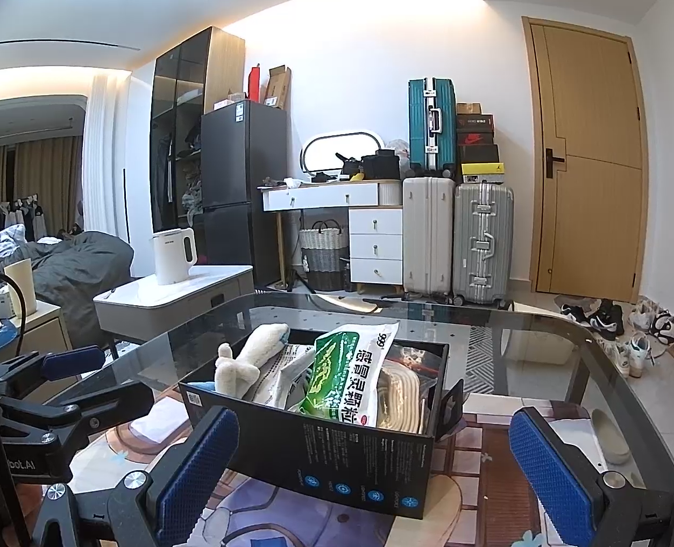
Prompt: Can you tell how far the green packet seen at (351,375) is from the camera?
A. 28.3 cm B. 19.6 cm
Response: B. 19.6 cm

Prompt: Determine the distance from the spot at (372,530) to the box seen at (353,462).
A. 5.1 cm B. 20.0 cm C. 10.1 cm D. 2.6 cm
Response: A. 5.1 cm

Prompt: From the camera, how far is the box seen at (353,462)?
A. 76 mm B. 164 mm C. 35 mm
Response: B. 164 mm

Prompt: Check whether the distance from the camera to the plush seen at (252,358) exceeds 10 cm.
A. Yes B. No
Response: A. Yes

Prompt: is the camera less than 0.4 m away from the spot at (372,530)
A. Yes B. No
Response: A. Yes

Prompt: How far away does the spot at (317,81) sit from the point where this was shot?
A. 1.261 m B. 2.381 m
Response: B. 2.381 m

